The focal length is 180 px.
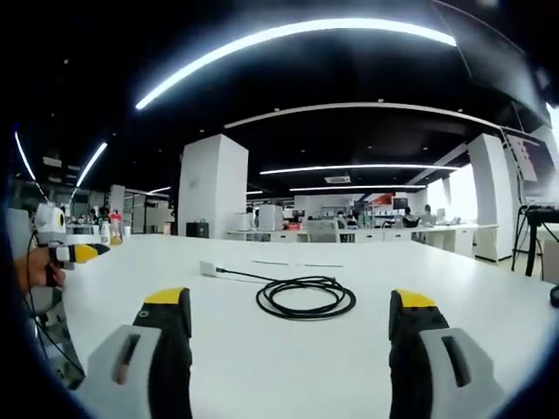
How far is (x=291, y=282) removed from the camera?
36.5 centimetres

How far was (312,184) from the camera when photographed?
5.741m

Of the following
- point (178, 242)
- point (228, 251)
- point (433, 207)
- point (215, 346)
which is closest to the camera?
point (215, 346)

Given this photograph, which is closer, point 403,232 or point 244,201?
point 403,232

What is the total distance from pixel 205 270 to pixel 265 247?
1.852 ft

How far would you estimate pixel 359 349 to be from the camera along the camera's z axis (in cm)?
14.2

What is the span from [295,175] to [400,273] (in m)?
5.474

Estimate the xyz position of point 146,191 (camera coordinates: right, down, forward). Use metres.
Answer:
(-4.844, -0.709, 4.841)

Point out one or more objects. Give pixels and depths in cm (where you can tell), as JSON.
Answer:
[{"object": "white desk", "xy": [367, 350], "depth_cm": 13.8}, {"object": "coiled cable", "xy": [306, 297]}]

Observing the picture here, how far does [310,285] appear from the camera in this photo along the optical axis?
14.06 inches

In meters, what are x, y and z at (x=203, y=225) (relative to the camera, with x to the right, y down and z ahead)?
(-1.469, 0.228, 2.937)

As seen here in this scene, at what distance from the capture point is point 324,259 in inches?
24.85

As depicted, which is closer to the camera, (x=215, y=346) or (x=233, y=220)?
(x=215, y=346)

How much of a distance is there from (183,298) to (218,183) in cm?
336.1

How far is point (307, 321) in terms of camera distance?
0.218m

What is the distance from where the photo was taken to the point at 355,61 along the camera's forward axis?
1.659 meters

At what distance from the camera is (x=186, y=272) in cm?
42.5

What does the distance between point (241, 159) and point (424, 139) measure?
425.4cm
